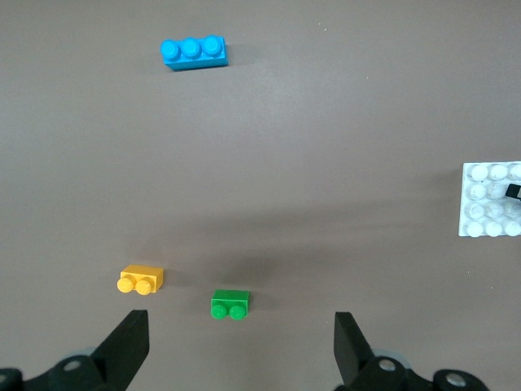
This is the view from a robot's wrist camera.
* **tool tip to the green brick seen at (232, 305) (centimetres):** 39
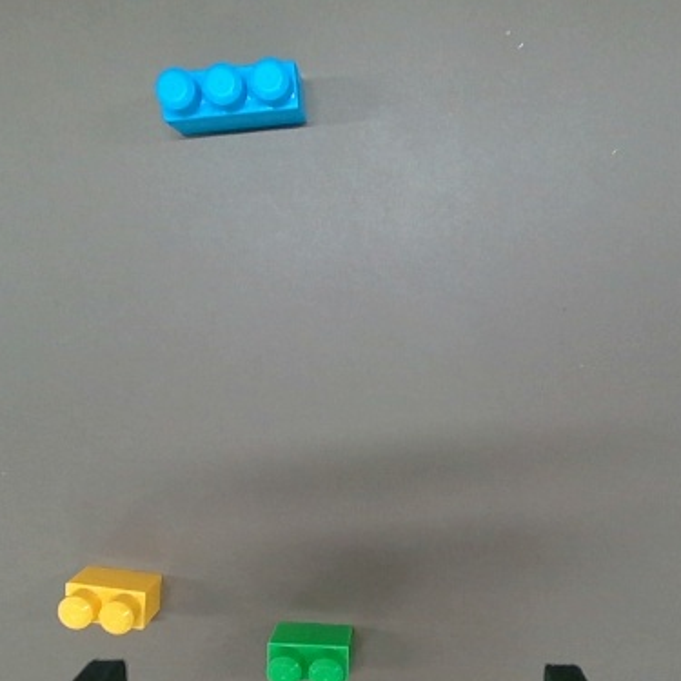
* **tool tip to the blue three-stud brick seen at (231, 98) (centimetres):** 42
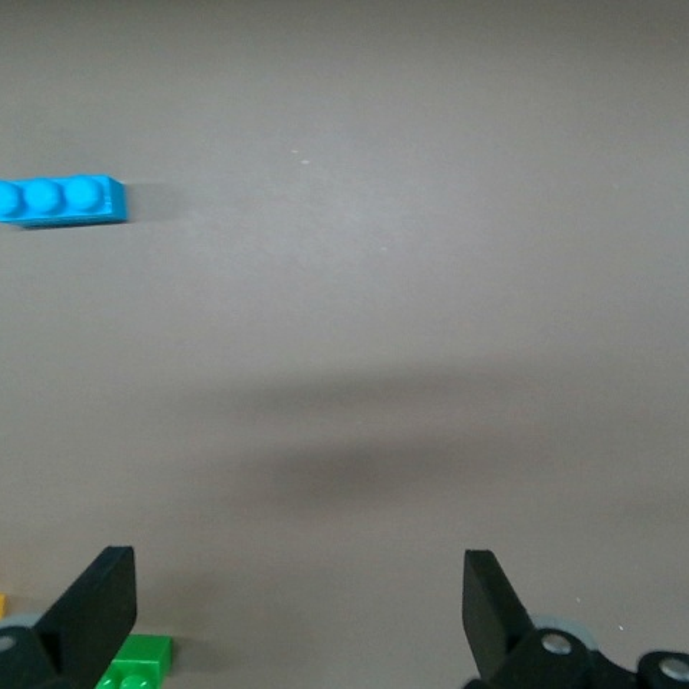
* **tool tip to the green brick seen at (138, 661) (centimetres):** 43
